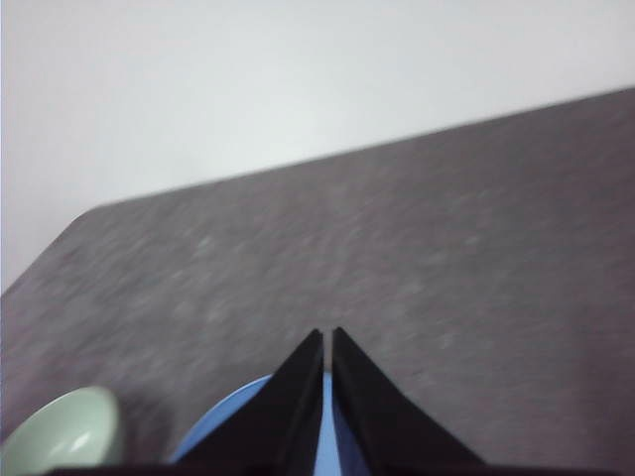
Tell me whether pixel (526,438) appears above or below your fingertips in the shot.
Below

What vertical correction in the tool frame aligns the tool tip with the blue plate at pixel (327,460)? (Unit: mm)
Down by 228 millimeters

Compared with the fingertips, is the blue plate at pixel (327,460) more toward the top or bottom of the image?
Bottom

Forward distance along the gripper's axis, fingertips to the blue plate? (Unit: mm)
About 168 millimeters

